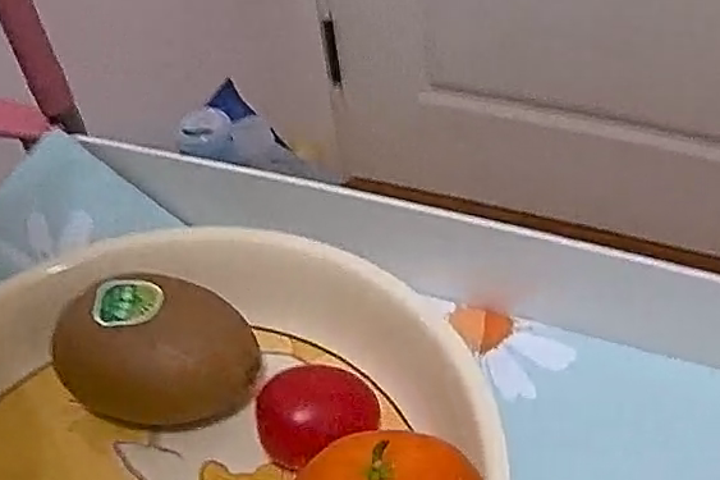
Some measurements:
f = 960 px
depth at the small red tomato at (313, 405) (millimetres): 265
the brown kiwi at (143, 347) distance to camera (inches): 10.7
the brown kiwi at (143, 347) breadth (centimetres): 4.6
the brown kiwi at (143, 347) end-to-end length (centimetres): 6.5
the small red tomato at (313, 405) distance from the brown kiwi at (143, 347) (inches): 2.1
